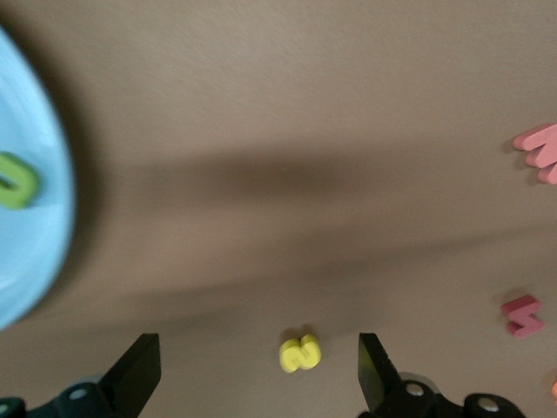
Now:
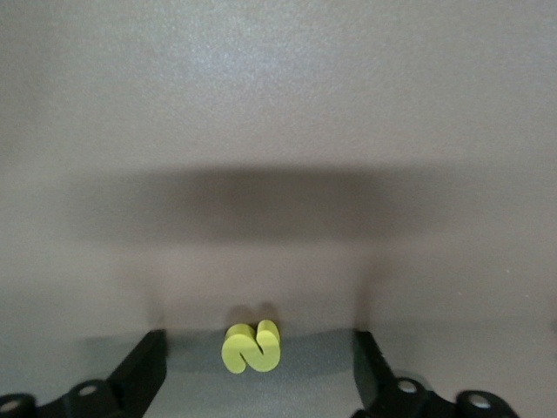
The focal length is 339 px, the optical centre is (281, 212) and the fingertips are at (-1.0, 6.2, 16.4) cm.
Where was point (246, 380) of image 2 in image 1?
[296, 376]
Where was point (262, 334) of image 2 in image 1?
[306, 345]
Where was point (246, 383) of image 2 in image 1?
[296, 378]
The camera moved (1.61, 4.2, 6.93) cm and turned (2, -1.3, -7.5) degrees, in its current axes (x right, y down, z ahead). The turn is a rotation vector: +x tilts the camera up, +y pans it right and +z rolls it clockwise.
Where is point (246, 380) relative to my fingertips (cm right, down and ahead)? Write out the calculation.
Match in image 1: (296, 376)
Lens distortion: small
Corrected for the turn = (296, 376) rotated by (-2, 1.3, 7.5) degrees = (281, 392)
Shift in x = 281 - 246 = 35 px
Pixels from centre = 281 - 281 = 0 px
Depth = (focal length · move right - pixels from centre · move ahead) / shift = (339 · 1.61 - 0 · 6.93) / 35 = (545.79 - 0) / 35 = 545.79 / 35 = 15.6 cm
Right of the camera = (x - centre x) · depth / focal length = (246 - 281) · 15.6 / 339 = -1.6 cm
Down from the camera = (y - centre y) · depth / focal length = (380 - 212) · 15.6 / 339 = 7.7 cm
From the fingertips = (right, down, depth) - fingertips = (-1.6, 7.7, 15.6) - (-1.0, 6.2, 16.4) = (-0.6, 1.5, -0.8) cm
Is that point where the fingertips would close? maybe
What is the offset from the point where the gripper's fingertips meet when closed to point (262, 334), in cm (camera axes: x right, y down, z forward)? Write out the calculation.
Match in image 1: (306, 345)
Lens distortion: small
Corrected for the turn = (306, 345) rotated by (-2, 1.3, 7.5) degrees = (295, 362)
Shift in x = 295 - 262 = 33 px
Pixels from centre = 295 - 281 = 14 px
Depth = (focal length · move right - pixels from centre · move ahead) / shift = (339 · 1.61 - 14 · 6.93) / 33 = (545.79 - 97.02) / 33 = 448.77 / 33 = 13.6 cm
Right of the camera = (x - centre x) · depth / focal length = (262 - 281) · 13.6 / 339 = -0.8 cm
Down from the camera = (y - centre y) · depth / focal length = (334 - 212) · 13.6 / 339 = 4.9 cm
From the fingertips = (right, down, depth) - fingertips = (-0.8, 4.9, 13.6) - (-1.0, 6.2, 16.4) = (0.2, -1.3, -2.8) cm
Is that point where the fingertips would close? maybe
